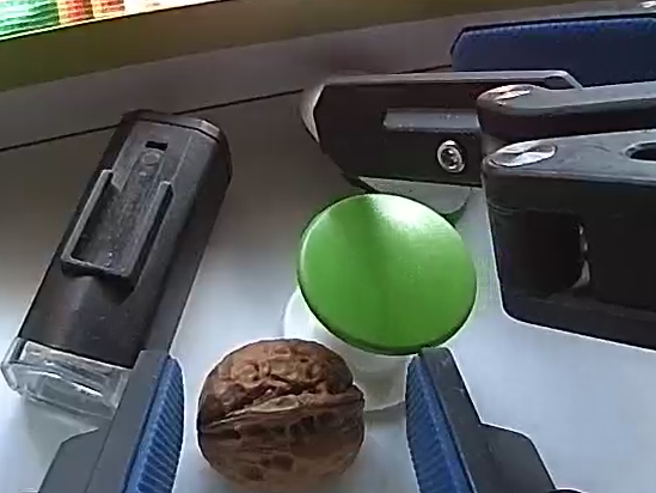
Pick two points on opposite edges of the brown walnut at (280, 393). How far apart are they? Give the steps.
Actual size: about 2.7 cm
Opposite edges: (280, 339), (280, 490)
Size in the image = 490 - 339 = 151 px
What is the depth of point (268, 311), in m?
0.156
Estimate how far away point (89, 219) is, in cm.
13.8
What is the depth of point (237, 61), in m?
0.177
